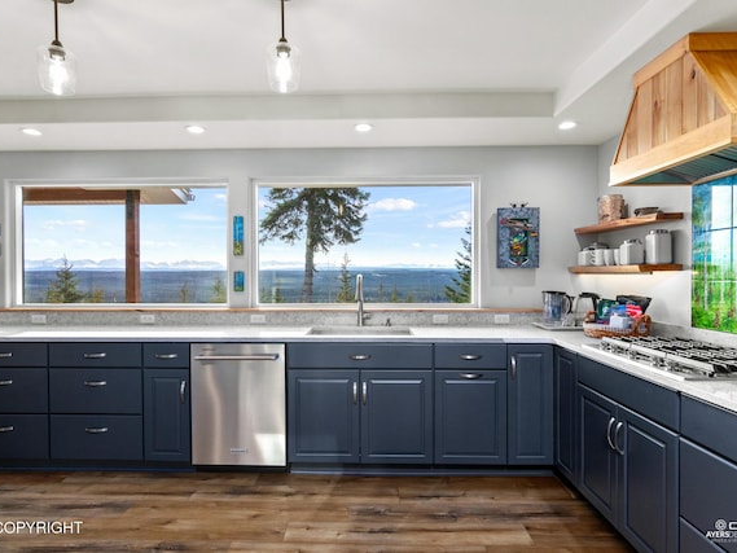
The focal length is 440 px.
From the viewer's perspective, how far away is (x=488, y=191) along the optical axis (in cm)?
356

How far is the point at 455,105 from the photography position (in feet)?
9.48

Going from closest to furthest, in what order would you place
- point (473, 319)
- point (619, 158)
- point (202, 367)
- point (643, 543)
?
point (643, 543)
point (619, 158)
point (202, 367)
point (473, 319)

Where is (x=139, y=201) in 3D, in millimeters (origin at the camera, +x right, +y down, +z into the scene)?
(-1926, -630, 3666)

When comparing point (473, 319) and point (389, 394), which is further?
point (473, 319)

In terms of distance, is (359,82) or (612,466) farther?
(359,82)

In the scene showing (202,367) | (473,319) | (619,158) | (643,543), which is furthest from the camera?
(473,319)

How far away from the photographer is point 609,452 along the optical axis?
220 cm

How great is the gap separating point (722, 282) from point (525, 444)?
56.2 inches

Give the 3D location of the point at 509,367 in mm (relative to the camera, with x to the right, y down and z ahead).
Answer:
(897, 578, 2860)

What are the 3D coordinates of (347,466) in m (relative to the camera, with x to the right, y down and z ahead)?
(-0.14, 1.25, 2.91)

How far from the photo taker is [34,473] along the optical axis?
2.88 metres

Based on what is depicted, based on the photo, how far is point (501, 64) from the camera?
8.31 feet

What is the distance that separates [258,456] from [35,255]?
8.62 feet

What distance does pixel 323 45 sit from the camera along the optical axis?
2.30 metres

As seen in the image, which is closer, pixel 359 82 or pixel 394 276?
pixel 359 82

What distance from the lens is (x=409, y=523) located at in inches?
92.0

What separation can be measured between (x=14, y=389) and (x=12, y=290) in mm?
1141

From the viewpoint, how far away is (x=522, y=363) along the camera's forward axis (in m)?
2.86

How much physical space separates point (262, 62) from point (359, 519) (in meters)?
2.57

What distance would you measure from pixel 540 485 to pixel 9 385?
137 inches

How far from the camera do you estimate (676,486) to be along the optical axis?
1.74 meters

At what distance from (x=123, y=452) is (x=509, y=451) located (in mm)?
2512
